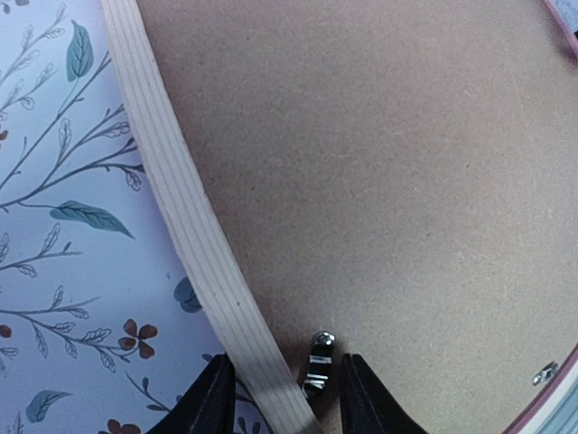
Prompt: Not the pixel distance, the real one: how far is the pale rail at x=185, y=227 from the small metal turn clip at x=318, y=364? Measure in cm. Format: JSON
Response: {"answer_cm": 6.2}

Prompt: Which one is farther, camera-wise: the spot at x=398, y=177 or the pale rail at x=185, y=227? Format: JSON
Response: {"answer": "spot at x=398, y=177"}

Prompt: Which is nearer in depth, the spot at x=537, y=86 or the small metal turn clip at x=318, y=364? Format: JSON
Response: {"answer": "small metal turn clip at x=318, y=364"}

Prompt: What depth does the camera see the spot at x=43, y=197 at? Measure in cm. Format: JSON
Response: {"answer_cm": 9.0}

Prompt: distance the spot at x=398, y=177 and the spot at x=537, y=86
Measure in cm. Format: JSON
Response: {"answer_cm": 13.2}

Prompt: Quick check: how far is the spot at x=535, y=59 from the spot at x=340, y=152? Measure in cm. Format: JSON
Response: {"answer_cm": 16.7}

